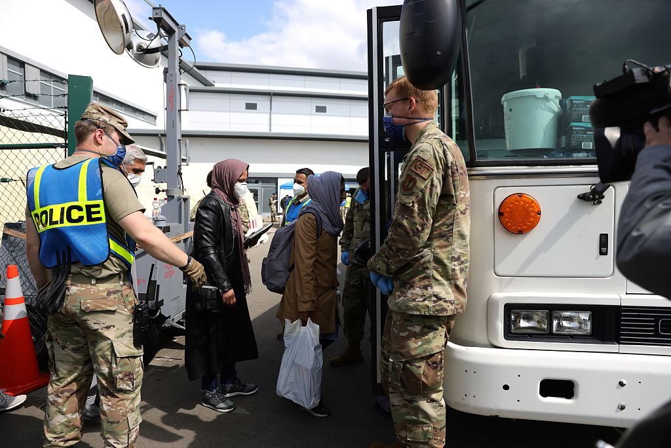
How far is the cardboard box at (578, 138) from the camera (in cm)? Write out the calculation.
Opposite edges: (579, 122), (579, 153)
True size: about 16.2 cm
Apparent size = 153 - 122 = 31 px
Focal length: about 470 px
Depth = focal length * true size / apparent size = 470 * 16.2 / 31 = 245.6 cm
